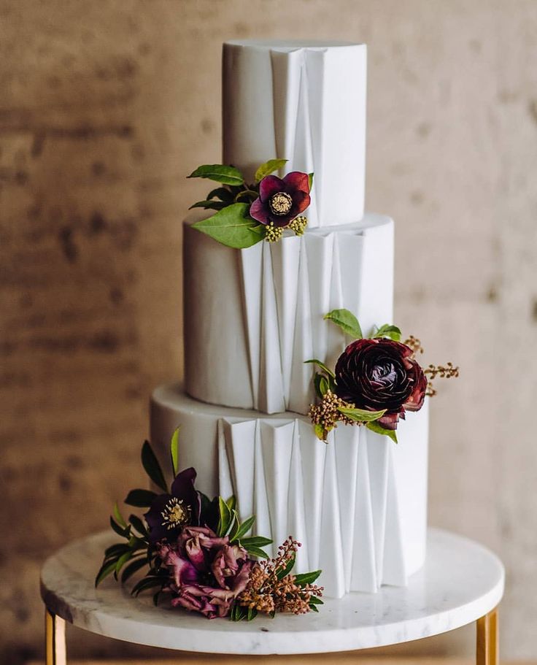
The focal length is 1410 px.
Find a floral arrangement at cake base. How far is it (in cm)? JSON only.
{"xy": [202, 552], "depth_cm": 100.1}
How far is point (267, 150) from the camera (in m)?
1.03
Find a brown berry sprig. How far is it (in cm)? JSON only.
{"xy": [279, 585], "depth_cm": 100.2}
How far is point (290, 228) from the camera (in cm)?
101.0
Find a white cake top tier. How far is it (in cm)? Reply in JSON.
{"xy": [300, 117], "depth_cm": 101.7}
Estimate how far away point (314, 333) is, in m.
1.03
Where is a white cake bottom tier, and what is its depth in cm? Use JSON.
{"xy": [311, 486], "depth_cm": 102.6}
